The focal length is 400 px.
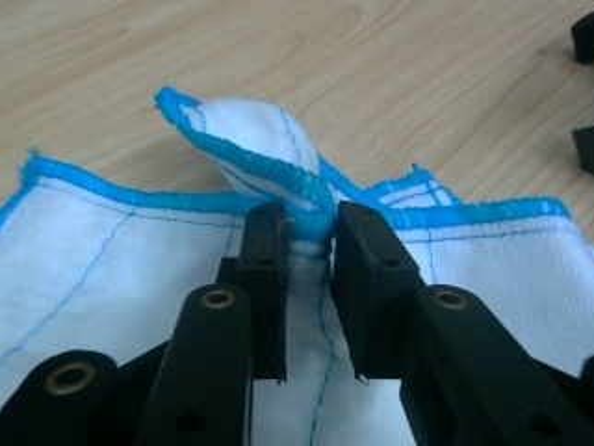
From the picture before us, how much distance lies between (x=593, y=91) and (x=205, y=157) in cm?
20.2

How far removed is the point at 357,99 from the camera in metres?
0.198

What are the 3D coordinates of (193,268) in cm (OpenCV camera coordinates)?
(-3.4, 1.5, 13.3)

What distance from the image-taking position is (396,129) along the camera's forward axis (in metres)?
0.191

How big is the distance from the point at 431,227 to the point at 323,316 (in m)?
0.065

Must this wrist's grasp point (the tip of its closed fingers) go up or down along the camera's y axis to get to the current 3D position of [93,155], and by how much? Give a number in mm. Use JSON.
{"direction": "up", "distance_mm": 37}

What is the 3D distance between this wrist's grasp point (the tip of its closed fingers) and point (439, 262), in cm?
5.7

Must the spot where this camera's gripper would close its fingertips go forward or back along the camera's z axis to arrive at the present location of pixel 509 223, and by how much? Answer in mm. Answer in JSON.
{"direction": "forward", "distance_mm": 28}

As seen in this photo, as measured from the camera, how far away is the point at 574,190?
0.182m

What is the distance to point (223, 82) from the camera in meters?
0.196

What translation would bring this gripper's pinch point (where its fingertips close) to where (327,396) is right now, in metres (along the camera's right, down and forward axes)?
(0.005, 0.037, -0.011)

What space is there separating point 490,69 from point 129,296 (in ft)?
0.689

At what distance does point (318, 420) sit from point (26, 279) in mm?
96

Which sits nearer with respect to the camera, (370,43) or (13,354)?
(13,354)

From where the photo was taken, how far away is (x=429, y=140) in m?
0.189

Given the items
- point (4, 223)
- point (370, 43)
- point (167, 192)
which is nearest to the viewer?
point (4, 223)

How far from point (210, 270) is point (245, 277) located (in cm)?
6.0

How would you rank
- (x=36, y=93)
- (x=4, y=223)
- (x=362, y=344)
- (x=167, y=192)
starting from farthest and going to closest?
(x=36, y=93)
(x=167, y=192)
(x=4, y=223)
(x=362, y=344)

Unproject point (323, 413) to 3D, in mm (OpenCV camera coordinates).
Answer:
(7, 48, 101)

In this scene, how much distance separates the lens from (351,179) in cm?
17.4

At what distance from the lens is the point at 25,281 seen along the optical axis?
118 mm

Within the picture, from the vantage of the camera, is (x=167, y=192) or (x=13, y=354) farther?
(x=167, y=192)

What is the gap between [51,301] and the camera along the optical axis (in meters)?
0.118

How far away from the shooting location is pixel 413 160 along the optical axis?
18.2 centimetres

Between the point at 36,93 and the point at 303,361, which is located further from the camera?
the point at 36,93

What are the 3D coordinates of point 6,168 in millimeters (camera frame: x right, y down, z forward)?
(-121, -23, 159)

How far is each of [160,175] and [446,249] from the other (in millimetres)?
115
